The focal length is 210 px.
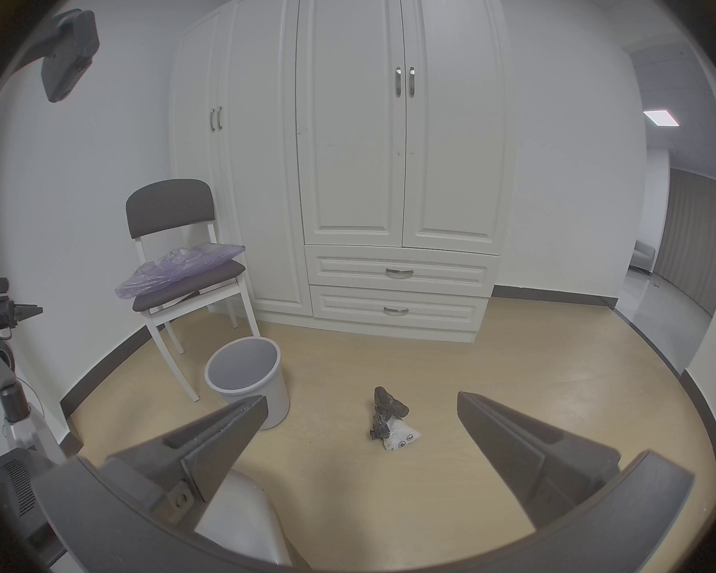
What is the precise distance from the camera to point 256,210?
0.819 meters

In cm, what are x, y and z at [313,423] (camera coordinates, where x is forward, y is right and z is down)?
(57.9, -14.4, 43.7)

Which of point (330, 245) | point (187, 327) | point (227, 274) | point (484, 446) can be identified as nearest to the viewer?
point (484, 446)

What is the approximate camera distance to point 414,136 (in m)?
0.601

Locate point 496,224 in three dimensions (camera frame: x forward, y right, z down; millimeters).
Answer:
(666, 513, -231)

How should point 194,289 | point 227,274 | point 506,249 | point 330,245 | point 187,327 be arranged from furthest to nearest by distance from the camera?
point 506,249 → point 187,327 → point 330,245 → point 227,274 → point 194,289

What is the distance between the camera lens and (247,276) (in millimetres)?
984

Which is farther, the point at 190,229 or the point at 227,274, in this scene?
the point at 190,229

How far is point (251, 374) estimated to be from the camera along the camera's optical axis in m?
0.643

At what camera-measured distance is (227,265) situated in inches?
25.55

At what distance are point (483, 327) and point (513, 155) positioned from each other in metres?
0.847

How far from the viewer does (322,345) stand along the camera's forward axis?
93.5 cm

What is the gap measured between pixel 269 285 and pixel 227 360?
1.555ft

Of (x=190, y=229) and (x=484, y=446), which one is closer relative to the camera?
(x=484, y=446)

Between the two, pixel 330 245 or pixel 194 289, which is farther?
pixel 330 245

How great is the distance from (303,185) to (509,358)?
1.162m

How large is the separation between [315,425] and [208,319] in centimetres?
100.5

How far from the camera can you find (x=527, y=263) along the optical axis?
3.872ft

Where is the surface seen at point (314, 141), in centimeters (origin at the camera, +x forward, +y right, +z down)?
(66.3, -15.7, -53.1)

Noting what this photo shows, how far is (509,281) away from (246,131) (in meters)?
1.746

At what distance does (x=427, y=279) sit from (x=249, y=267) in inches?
32.78

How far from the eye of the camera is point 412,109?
559mm

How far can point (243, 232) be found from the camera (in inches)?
34.54
